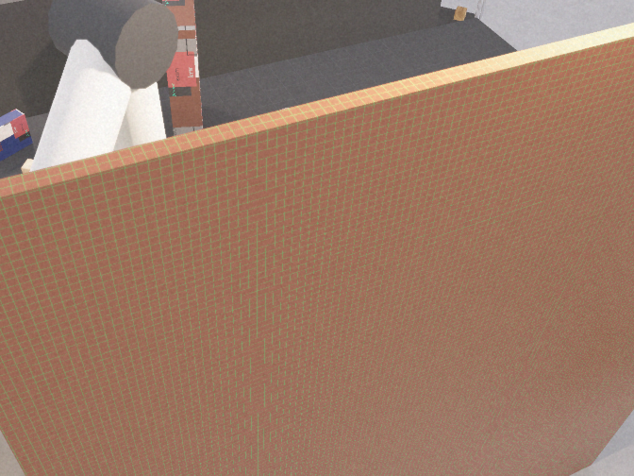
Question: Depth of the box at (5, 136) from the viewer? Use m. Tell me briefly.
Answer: The box at (5, 136) lies at roughly 1.31m from the camera.

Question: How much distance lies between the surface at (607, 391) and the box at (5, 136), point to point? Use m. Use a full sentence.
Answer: Going straight from the surface at (607, 391) to the box at (5, 136) covers 1.34m.

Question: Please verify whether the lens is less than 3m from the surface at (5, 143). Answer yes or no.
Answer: yes

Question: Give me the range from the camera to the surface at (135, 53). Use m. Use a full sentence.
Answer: The surface at (135, 53) has a depth from the camera of 0.69m.

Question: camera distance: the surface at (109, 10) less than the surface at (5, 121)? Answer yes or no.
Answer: yes

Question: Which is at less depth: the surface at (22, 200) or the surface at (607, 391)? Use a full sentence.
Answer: Of the two, the surface at (22, 200) and the surface at (607, 391), the one nearest the camera is the surface at (22, 200).

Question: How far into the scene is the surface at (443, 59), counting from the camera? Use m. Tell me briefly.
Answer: The depth at the surface at (443, 59) is 1.67m.

